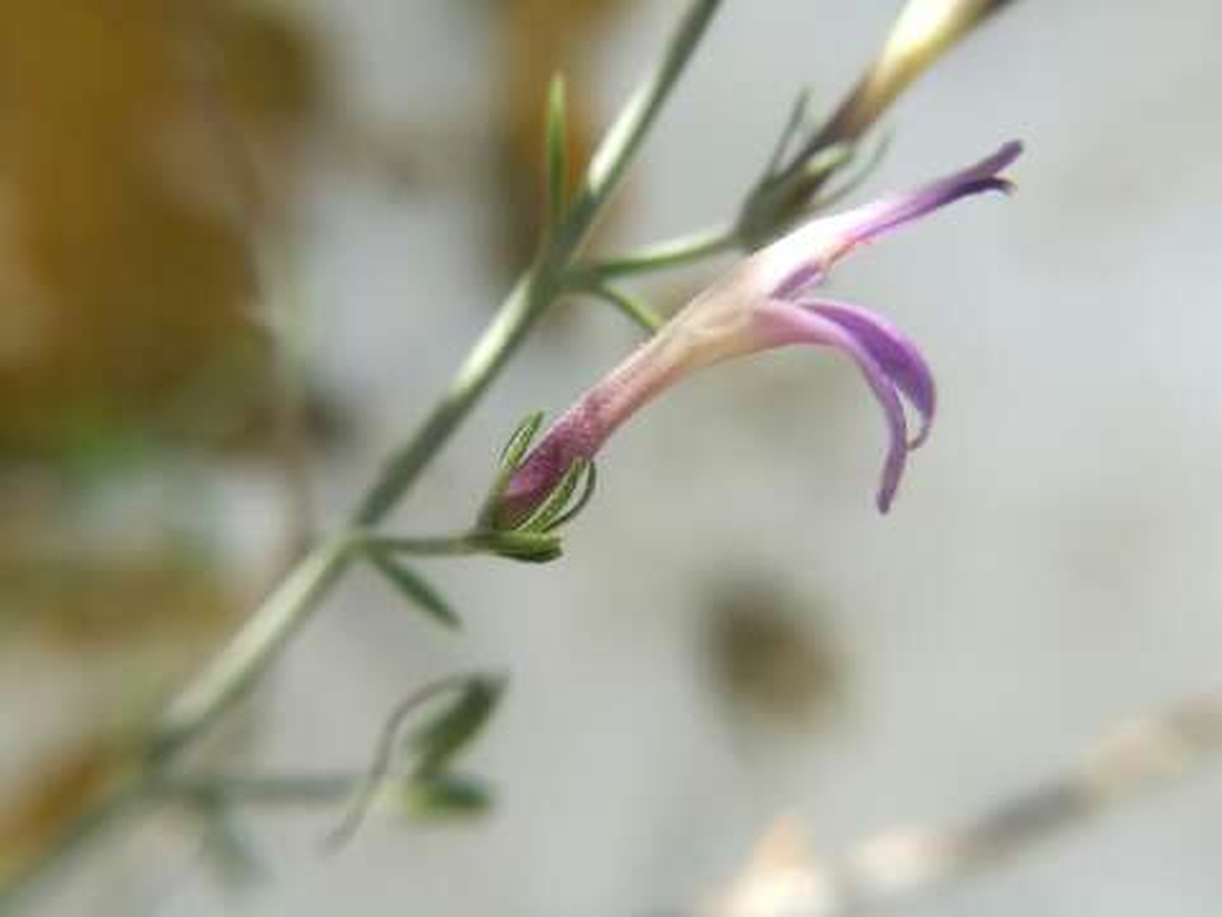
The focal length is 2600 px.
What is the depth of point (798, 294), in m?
0.070
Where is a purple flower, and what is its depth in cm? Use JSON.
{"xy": [759, 327], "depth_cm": 7.0}
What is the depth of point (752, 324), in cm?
7.0
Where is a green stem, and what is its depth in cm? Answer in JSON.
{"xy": [658, 255], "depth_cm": 8.4}
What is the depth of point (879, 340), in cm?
6.7
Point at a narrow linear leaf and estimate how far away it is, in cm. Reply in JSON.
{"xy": [556, 151], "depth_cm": 8.1}
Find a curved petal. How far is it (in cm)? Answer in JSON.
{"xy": [871, 222], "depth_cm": 6.9}
